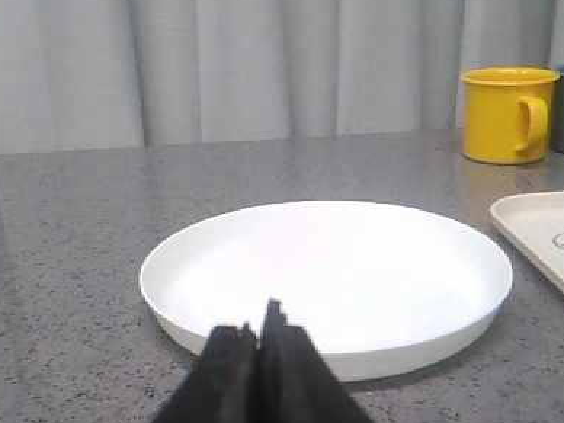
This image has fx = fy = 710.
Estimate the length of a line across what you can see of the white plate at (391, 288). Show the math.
Real size ≈ 17.1 cm
Edges: (141, 290), (508, 290)
Apparent size = 508 − 141 = 367 px
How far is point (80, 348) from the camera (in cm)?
33.4
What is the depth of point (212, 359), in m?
0.10
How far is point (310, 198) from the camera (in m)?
0.53
